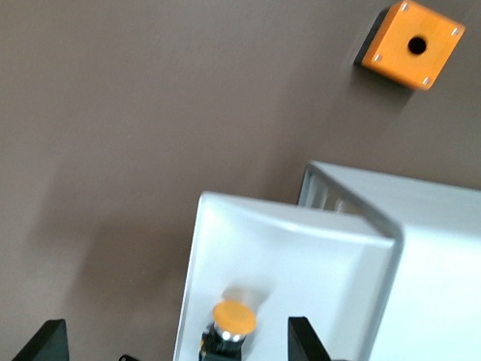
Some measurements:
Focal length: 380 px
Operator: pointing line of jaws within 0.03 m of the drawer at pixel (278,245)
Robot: No.
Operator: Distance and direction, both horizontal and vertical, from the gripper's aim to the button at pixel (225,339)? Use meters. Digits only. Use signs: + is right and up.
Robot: 0.030, -0.079
